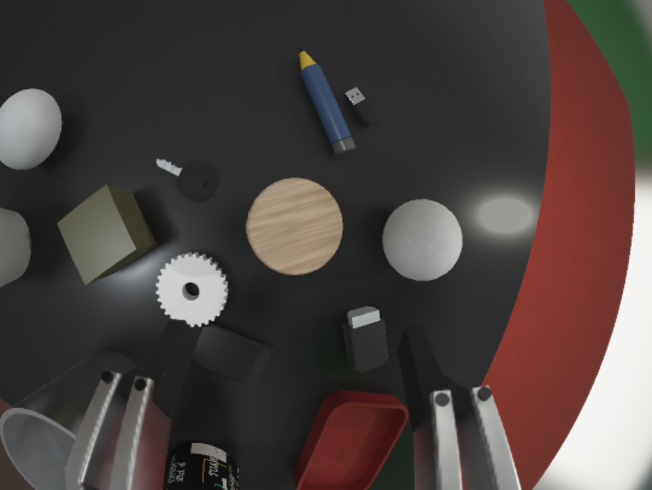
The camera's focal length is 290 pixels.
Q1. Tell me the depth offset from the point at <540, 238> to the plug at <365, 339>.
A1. -1.288 metres

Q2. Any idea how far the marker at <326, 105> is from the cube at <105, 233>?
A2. 0.159 metres

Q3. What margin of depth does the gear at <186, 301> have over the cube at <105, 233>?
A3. 0.041 metres

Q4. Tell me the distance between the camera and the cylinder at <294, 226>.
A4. 0.144 metres

